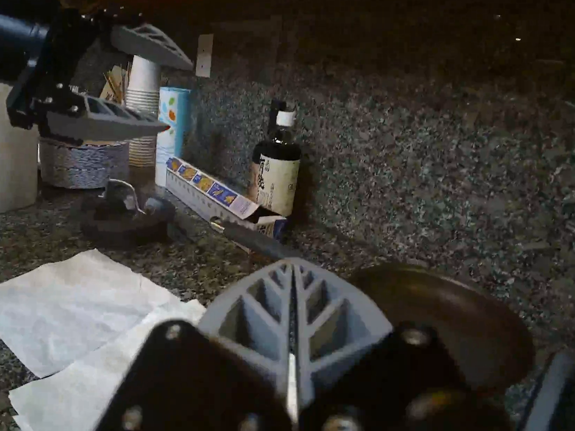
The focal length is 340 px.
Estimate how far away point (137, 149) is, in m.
0.81
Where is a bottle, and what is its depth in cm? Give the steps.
Pixel: (281, 155)
Endpoints: (259, 159), (299, 164)
Size in the image = √((299 − 259)² + (164 − 159)²) = 40 px
Actual size ≈ 6.7 cm
Depth = focal length × actual size / size in the image = 340 × 6.7 / 40 = 57.0 cm
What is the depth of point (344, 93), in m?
0.58
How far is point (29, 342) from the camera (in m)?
0.27
